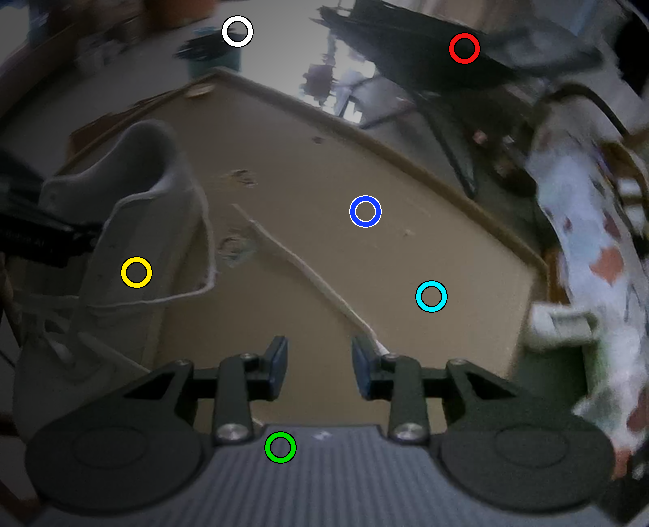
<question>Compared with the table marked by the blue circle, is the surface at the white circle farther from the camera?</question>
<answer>Yep.</answer>
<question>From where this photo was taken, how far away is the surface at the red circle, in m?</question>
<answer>0.537</answer>
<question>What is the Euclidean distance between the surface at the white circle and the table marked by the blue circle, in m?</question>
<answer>1.105</answer>
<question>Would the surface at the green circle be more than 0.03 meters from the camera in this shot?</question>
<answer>Yep.</answer>
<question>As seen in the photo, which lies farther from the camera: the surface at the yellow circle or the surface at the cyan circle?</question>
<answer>surface at the cyan circle</answer>
